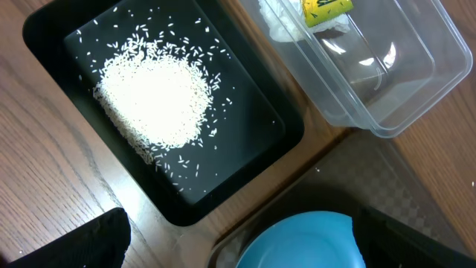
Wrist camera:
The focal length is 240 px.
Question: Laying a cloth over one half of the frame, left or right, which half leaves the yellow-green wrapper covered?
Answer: right

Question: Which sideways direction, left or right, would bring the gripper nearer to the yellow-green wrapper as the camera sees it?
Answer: right

